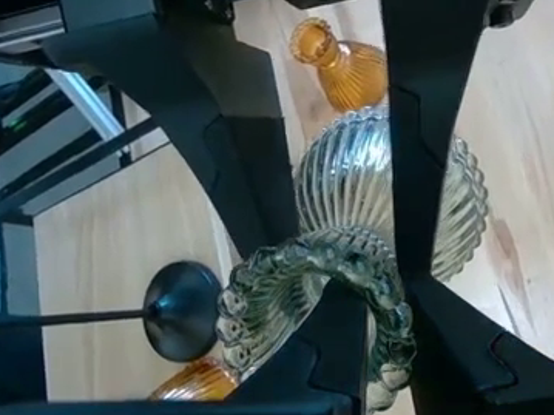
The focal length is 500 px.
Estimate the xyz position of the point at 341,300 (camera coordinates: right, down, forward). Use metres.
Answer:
(0.012, 0.016, 0.087)

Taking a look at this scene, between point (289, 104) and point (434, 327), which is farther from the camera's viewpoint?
point (289, 104)

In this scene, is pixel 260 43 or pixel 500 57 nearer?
pixel 500 57

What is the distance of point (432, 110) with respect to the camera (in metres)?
0.095

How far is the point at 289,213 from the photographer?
0.419 ft

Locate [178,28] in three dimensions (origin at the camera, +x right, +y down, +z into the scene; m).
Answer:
(-0.020, -0.037, 0.106)

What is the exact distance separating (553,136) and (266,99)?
0.324 metres

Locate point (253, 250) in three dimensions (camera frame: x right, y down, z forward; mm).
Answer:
(-5, 10, 117)

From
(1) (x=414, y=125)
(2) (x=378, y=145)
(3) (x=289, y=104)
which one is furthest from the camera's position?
(3) (x=289, y=104)

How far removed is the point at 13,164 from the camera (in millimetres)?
770

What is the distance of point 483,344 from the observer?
0.221 feet

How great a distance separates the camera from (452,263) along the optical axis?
0.130 meters

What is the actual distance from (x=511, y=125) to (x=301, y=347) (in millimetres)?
380

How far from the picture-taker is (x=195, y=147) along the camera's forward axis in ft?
0.379

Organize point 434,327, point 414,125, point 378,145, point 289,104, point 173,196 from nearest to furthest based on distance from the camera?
point 434,327
point 414,125
point 378,145
point 173,196
point 289,104

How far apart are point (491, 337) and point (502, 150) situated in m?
0.362

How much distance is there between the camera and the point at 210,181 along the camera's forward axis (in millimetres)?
117

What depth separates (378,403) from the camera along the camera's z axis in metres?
0.090

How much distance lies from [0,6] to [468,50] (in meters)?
0.104

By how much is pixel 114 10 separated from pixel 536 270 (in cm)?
35.7

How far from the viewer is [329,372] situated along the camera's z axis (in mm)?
63

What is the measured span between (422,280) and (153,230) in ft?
1.032

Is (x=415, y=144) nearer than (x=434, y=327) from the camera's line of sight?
No
